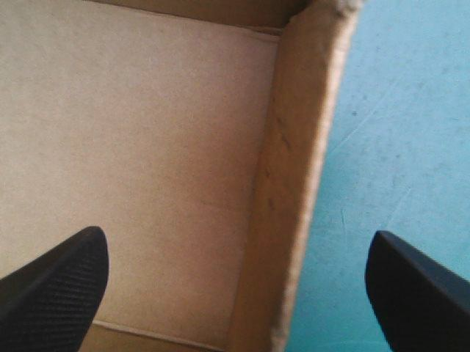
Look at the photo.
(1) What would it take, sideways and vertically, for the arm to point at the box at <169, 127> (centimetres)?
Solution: Left by 3.5 cm, then up by 2.2 cm.
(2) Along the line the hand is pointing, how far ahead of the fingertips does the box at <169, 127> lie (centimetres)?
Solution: Approximately 7.9 cm.
